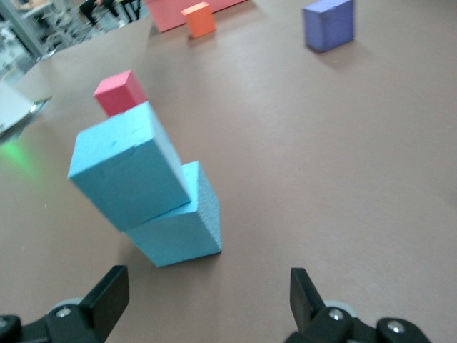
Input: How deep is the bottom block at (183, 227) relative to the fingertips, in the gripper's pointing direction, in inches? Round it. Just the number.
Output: 2
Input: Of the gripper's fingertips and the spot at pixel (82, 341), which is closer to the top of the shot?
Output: the gripper's fingertips
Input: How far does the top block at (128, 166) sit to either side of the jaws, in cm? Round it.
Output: 5 to the left
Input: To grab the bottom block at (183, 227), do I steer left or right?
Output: left
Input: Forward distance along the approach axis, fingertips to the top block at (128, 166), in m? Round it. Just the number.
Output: 0.02
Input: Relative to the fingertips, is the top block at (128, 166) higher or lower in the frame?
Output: higher
